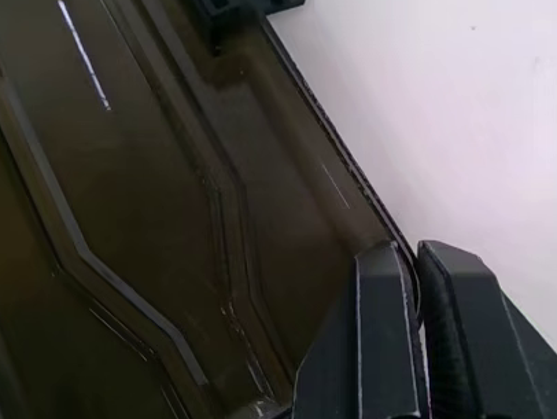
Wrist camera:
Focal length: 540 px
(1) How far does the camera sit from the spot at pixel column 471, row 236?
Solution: 11.7 centimeters
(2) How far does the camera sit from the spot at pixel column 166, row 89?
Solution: 12.1 centimeters
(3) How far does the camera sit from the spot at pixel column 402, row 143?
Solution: 12.7 centimeters
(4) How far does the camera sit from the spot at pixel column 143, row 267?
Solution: 10.4 centimeters
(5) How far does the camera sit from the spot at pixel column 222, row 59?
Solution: 12.7 centimeters
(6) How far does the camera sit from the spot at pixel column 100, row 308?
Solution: 10.1 centimeters
